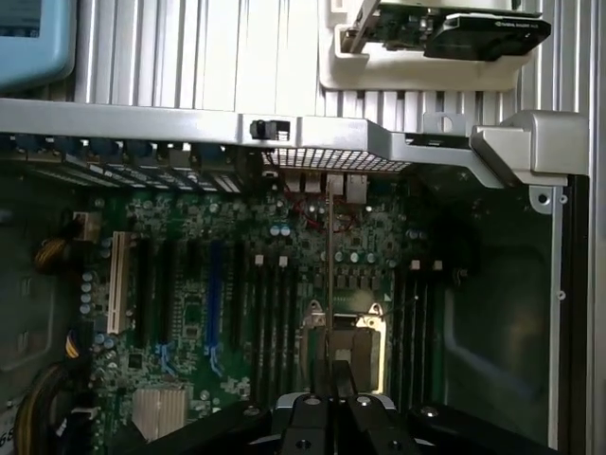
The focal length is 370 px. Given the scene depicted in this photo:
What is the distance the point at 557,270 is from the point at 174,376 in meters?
0.302

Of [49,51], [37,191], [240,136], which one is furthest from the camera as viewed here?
[49,51]

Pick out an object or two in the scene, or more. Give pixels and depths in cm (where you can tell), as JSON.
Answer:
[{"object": "socket", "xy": [354, 346], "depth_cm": 33.7}, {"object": "ram", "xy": [329, 246]}]

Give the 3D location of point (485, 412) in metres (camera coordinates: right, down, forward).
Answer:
(0.132, 0.130, 0.265)

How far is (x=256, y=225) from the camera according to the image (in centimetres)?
33.9

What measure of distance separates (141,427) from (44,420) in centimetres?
8.8

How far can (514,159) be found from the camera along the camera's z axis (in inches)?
7.78

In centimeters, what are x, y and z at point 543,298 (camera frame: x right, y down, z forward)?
(13.4, 3.7, 20.5)

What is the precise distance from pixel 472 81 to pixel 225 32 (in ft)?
0.818

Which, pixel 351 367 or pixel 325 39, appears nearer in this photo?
pixel 351 367

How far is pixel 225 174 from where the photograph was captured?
0.244m

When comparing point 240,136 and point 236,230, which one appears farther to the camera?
point 236,230

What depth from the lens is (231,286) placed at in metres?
0.335

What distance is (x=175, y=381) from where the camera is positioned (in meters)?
0.329

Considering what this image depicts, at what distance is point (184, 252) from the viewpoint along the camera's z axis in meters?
0.334

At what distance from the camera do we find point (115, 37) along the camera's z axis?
351mm

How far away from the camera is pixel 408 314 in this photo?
341 mm

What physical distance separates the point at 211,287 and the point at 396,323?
0.171 meters
